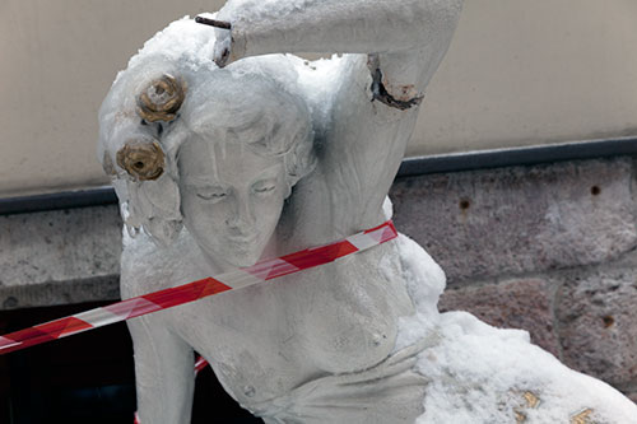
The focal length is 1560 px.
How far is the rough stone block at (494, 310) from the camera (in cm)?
511.1
